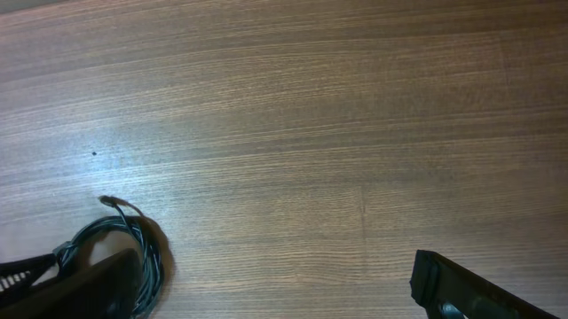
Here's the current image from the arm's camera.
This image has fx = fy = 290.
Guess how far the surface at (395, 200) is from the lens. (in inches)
about 12.1 inches

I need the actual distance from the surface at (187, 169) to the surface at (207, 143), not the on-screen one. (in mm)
about 39 millimeters

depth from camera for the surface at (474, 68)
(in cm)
about 31.1 centimeters

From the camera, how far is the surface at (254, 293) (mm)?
about 315 millimeters

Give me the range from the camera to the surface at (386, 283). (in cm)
about 30.1 centimeters

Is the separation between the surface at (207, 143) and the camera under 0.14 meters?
no

